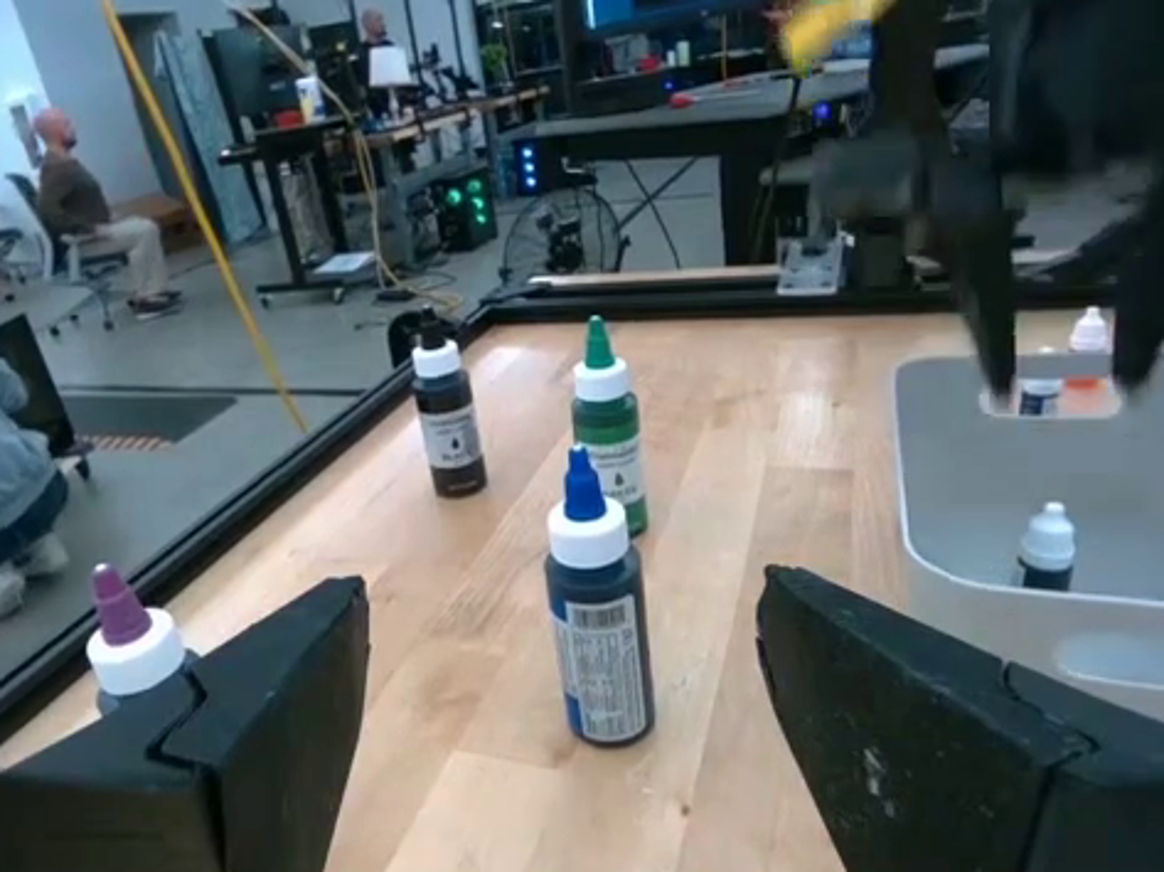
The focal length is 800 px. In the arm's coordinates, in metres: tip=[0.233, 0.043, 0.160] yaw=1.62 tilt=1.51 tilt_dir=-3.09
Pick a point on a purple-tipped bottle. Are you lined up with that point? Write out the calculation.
Purple-tipped bottle: at (136, 649)
Spot straight below the gripper: below the image
Offset right in the image ≈ -0.133 m
Offset up in the image ≈ 0.114 m
Image right, in the arm's axes = (cos(yaw), sin(yaw)) = (cos(1.62), sin(1.62)) = (-0.049, 0.999)
Image up, in the arm's axes = (-sin(yaw), cos(yaw)) = (-0.999, -0.049)
Move = offset right * image right + offset up * image up = -0.133 * (-0.049, 0.999) + 0.114 * (-0.999, -0.049) = (-0.107, -0.138) m
New position = tip + move = (0.233, 0.043) + (-0.107, -0.138) = (0.126, -0.095) m
Length of the move = sqrt((-0.107)^2 + (-0.138)^2) = 0.175 m
Lined up (within 0.02 m)? 0.175 >= 0.02, so no
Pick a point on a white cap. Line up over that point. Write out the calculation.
White cap: at (1049, 538)
Spot straight below the gripper: below the image
Offset right in the image ≈ 0.197 m
Offset up in the image ≈ 0.178 m
Image right, in the arm's axes = (cos(yaw), sin(yaw)) = (cos(1.62), sin(1.62)) = (-0.049, 0.999)
Image up, in the arm's axes = (-sin(yaw), cos(yaw)) = (-0.999, -0.049)
Move = offset right * image right + offset up * image up = 0.197 * (-0.049, 0.999) + 0.178 * (-0.999, -0.049) = (-0.187, 0.188) m
New position = tip + move = (0.233, 0.043) + (-0.187, 0.188) = (0.046, 0.231) m
Length of the move = sqrt((-0.187)^2 + 0.188^2) = 0.265 m
Lined up before the move (within 0.02 m)? 0.265 >= 0.02, so no
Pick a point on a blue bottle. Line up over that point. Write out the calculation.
Blue bottle: at (594, 565)
Spot straight below the gripper: below the image
Offset right in the image ≈ 0.016 m
Offset up in the image ≈ 0.142 m
Image right, in the arm's axes = (cos(yaw), sin(yaw)) = (cos(1.62), sin(1.62)) = (-0.049, 0.999)
Image up, in the arm's axes = (-sin(yaw), cos(yaw)) = (-0.999, -0.049)
Move = offset right * image right + offset up * image up = 0.016 * (-0.049, 0.999) + 0.142 * (-0.999, -0.049) = (-0.143, 0.009) m
New position = tip + move = (0.233, 0.043) + (-0.143, 0.009) = (0.090, 0.052) m
Length of the move = sqrt((-0.143)^2 + 0.009^2) = 0.143 m
Lined up before the move (within 0.02 m)? 0.143 >= 0.02, so no
